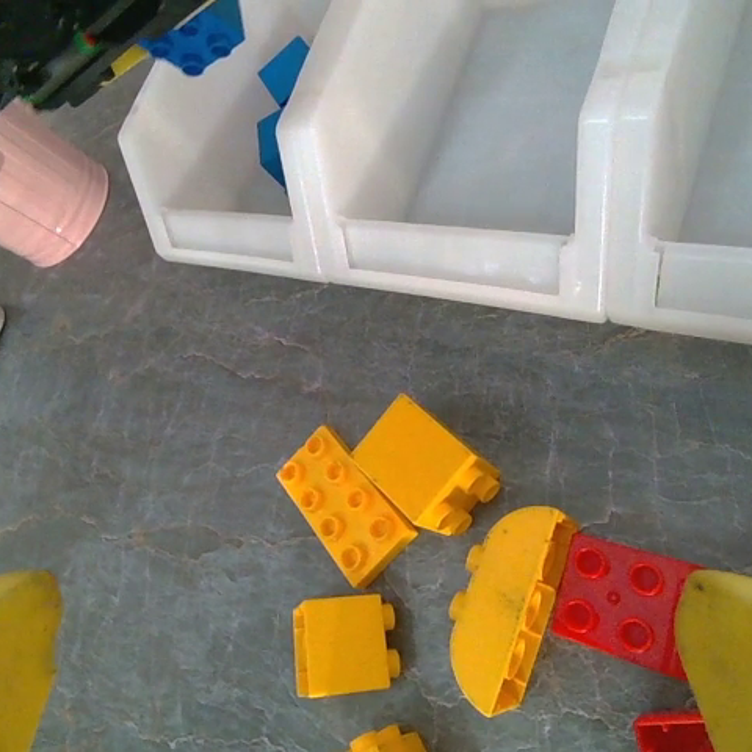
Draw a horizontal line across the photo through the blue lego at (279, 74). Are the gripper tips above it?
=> No.
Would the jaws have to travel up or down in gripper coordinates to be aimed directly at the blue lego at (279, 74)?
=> To aim directly at the blue lego at (279, 74), the end effector must shift, in its own frame, up.
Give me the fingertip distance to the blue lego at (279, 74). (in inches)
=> I estimate 12.5 in.
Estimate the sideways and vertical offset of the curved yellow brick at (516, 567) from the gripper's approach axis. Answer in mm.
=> You'd move 45 mm to the right and 64 mm down.
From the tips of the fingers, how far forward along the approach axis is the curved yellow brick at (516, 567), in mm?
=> 73 mm from the fingertips.
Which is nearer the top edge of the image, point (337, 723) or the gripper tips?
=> The gripper tips are closer to the top edge than point (337, 723).
